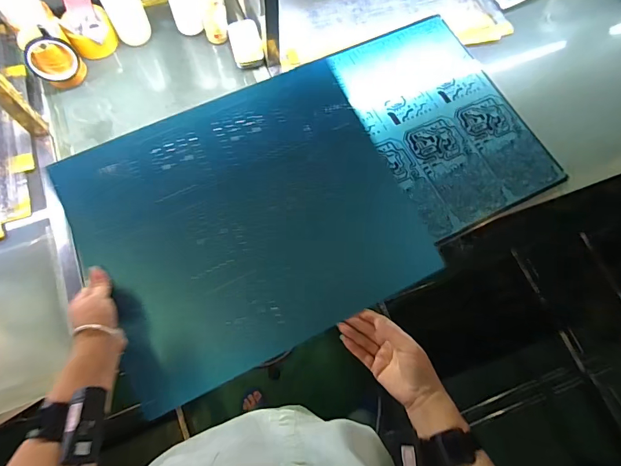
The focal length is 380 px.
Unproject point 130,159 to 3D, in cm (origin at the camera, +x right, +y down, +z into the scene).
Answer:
(-27.5, -11.2, 56.0)

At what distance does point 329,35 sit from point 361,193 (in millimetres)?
497

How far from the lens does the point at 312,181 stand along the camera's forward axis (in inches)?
22.25

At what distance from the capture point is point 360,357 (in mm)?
553

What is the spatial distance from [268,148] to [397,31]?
509mm

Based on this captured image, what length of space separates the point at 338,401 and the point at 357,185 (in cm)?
72.1

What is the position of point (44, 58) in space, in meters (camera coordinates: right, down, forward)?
(-0.511, -0.334, 0.697)

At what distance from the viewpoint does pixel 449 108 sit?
0.83 meters

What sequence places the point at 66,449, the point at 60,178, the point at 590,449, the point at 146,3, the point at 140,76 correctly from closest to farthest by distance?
the point at 66,449 < the point at 60,178 < the point at 146,3 < the point at 140,76 < the point at 590,449

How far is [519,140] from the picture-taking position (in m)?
0.81

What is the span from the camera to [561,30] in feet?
3.85

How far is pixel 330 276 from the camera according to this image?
567 mm

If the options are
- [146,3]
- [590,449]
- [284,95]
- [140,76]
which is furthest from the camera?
[590,449]

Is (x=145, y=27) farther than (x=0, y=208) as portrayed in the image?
Yes

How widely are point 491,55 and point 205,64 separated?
927 mm

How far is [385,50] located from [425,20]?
12.8cm

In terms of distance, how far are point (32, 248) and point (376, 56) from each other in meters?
0.80

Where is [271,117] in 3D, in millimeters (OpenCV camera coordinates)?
(-64, -186, 605)

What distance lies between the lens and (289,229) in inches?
22.15

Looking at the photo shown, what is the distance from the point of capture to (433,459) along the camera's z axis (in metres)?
0.45

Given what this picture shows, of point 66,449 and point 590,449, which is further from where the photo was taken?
point 590,449

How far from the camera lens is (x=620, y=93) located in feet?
3.50
